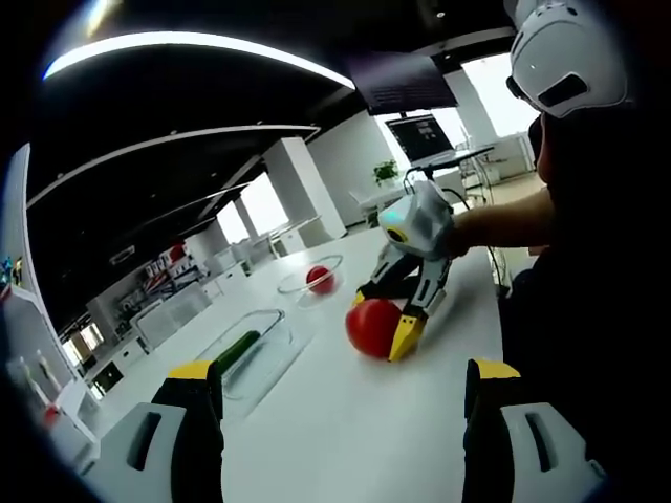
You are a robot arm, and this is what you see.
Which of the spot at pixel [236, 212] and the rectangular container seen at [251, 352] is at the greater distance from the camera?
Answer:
The spot at pixel [236, 212].
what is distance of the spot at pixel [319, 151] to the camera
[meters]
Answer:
Roughly 5.117 m.
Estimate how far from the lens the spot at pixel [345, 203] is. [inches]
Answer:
Roughly 212.0 in.
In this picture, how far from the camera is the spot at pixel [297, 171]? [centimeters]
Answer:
Roughly 402.5 cm.
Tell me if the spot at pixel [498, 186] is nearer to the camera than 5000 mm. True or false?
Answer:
True.
